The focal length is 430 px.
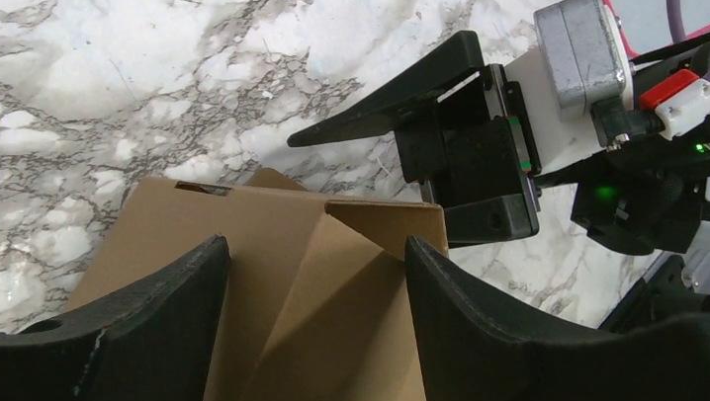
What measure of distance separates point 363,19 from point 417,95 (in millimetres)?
185

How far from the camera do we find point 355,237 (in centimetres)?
14.4

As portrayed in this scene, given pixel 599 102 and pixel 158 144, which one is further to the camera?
pixel 158 144

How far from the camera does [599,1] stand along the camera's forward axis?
163 millimetres

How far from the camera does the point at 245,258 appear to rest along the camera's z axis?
0.149 meters

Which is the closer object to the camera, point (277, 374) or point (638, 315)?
point (277, 374)

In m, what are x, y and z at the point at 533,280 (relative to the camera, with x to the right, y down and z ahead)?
(0.195, 0.087, 0.478)

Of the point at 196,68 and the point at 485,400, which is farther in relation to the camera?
the point at 196,68

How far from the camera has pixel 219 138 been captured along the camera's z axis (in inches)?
12.24

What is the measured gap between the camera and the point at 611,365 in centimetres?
4.6

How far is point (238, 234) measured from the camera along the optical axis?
0.157m

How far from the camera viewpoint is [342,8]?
374mm

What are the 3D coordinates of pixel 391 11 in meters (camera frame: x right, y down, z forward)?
(0.034, -0.178, 0.400)

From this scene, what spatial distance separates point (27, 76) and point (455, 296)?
0.955ft

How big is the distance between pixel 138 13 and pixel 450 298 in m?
0.299

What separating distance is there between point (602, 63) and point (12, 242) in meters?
0.317

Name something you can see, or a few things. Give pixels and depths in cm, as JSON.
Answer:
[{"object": "box", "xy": [240, 217], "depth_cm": 16.2}]

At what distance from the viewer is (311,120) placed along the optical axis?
351mm
